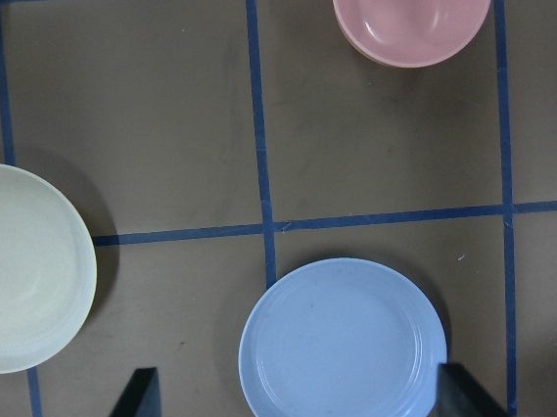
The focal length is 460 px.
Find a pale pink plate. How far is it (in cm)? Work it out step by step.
Location: (403, 21)
Edges: (339, 22), (483, 22)
Size in the image = 483 − 339 = 144 px
Real size ≈ 12.4 cm
Depth = focal length × real size ÷ size in the image = 460 × 12.4 ÷ 144 = 39.6 cm
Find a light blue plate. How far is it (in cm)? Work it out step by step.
Location: (343, 346)
Edges: (239, 352), (445, 352)
Size in the image = 445 − 239 = 206 px
Real size ≈ 20.5 cm
Depth = focal length × real size ÷ size in the image = 460 × 20.5 ÷ 206 = 45.8 cm
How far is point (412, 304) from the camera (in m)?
0.448
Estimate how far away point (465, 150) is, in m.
0.448
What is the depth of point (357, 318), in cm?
45.7
